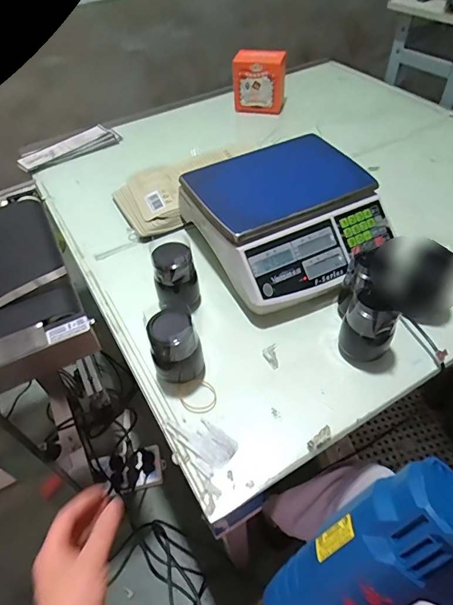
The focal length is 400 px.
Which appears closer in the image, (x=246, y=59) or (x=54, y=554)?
(x=54, y=554)

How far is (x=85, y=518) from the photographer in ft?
1.368

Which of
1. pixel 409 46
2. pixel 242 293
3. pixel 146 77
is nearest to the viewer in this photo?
pixel 242 293

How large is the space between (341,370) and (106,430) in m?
0.740

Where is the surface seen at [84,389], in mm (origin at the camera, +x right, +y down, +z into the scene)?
(-390, 237, 1098)

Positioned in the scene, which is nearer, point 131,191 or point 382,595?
point 382,595

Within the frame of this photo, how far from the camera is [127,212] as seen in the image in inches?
31.97

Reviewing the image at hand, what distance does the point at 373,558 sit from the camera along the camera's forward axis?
0.269 metres

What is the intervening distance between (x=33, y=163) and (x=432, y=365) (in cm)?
98.6

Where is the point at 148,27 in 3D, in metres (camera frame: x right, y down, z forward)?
(-0.289, -1.015, 1.480)

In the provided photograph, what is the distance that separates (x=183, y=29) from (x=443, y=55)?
3.020ft

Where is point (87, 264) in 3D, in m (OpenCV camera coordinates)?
(-0.254, -0.069, 0.731)

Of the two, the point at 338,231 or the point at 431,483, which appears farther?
the point at 338,231

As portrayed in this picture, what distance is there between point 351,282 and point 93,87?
1.485 metres

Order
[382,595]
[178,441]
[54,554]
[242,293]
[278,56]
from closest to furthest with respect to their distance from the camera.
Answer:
[382,595] < [54,554] < [178,441] < [242,293] < [278,56]

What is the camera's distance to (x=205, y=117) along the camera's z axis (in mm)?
1198

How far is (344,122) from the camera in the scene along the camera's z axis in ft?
4.502

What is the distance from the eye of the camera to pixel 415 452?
1.058 meters

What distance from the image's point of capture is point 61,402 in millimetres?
1119

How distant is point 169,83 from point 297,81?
53.6 cm

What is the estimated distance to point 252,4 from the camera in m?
1.494

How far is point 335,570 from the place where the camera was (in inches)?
11.26

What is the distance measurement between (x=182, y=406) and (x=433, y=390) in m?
0.863
